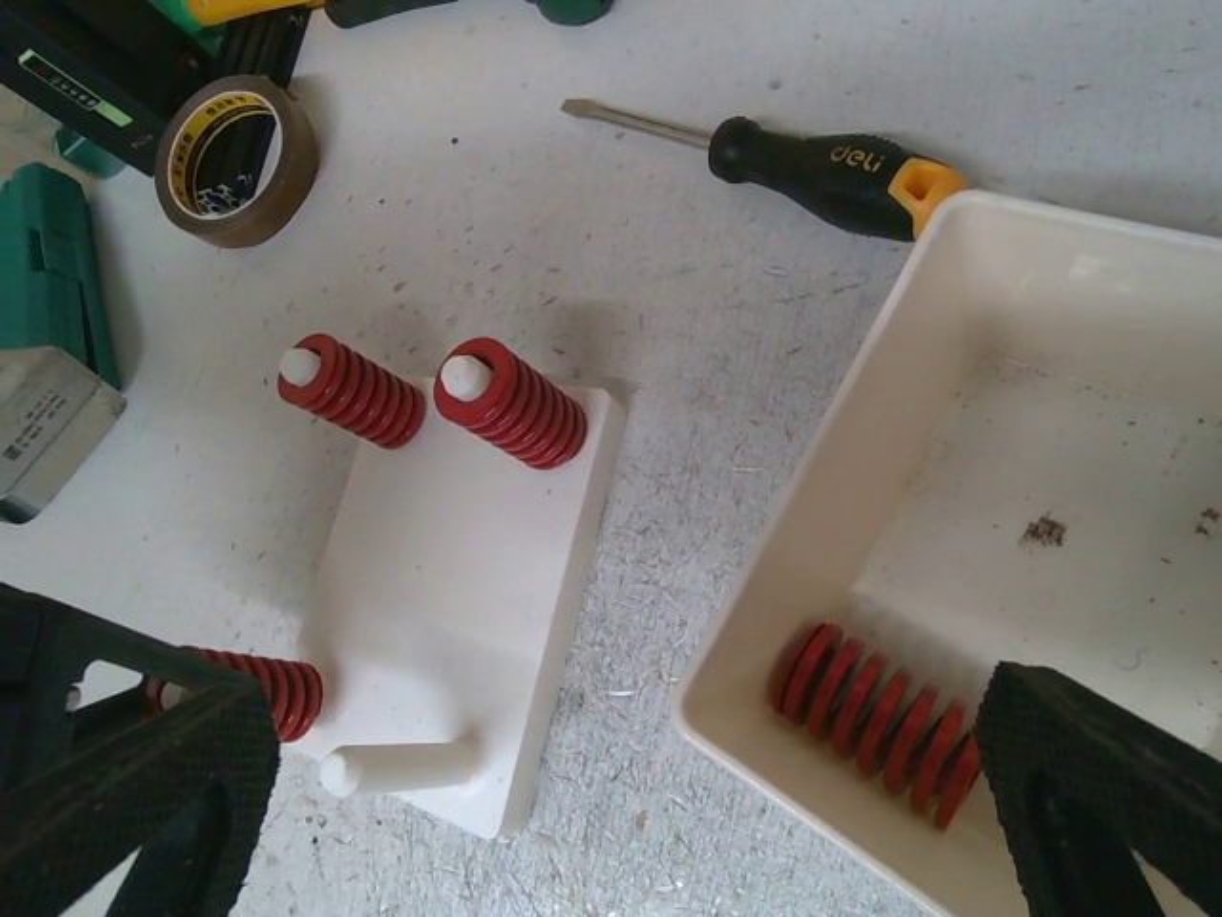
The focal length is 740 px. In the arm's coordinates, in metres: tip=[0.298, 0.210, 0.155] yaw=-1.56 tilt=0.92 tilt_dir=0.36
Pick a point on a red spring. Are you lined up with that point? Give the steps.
Red spring: pixel (829, 696)
Spot straight below the gripper: (806, 731)
Error right in the picture ≈ 0.007 m
Error up in the picture ≈ 0.009 m
Picture right, in the arm's axes = (cos(yaw), sin(yaw)) = (cos(-1.56), sin(-1.56)) = (0.011, -1.000)
Picture up, in the arm's axes = (-sin(yaw), cos(yaw)) = (1.000, 0.011)
Move = error right · picture right + error up · picture up = 0.007 · (0.011, -1.000) + 0.009 · (1.000, 0.011) = (0.009, -0.007) m
New position = tip + move = (0.298, 0.210) + (0.009, -0.007) = (0.307, 0.203) m
Length of the move = √(0.009² + (-0.007)²) = 0.011 m
Lined up (within 0.02 m)? 0.011 < 0.02, so yes
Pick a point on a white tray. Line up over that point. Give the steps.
White tray: pixel (1037, 371)
Spot straight below the gripper: (806, 731)
Error right in the picture ≈ 0.074 m
Error up in the picture ≈ 0.100 m
Picture right, in the arm's axes = (cos(yaw), sin(yaw)) = (cos(-1.56), sin(-1.56)) = (0.011, -1.000)
Picture up, in the arm's axes = (-sin(yaw), cos(yaw)) = (1.000, 0.011)
Move = error right · picture right + error up · picture up = 0.074 · (0.011, -1.000) + 0.100 · (1.000, 0.011) = (0.101, -0.073) m
New position = tip + move = (0.298, 0.210) + (0.101, -0.073) = (0.399, 0.137) m
Length of the move = √(0.101² + (-0.073)²) = 0.125 m
Lined up before moving (within 0.02 m)? 0.125 ≥ 0.02, so no
